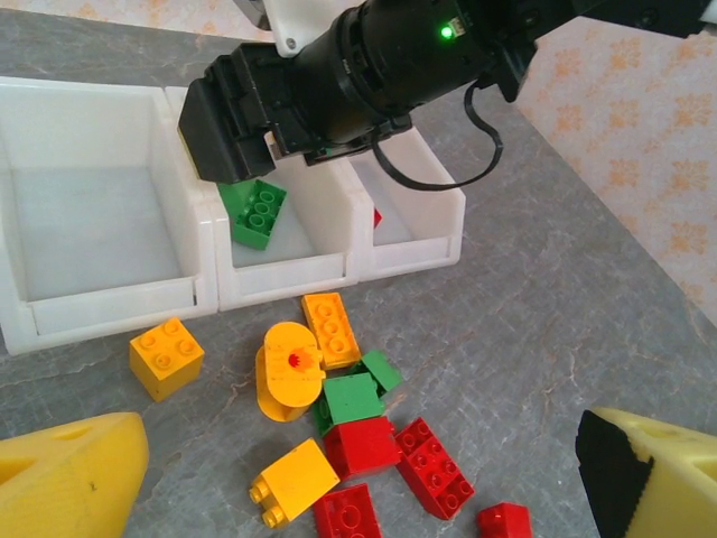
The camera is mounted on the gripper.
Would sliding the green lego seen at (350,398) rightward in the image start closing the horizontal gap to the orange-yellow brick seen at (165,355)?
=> No
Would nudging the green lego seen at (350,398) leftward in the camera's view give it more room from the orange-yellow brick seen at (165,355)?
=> No
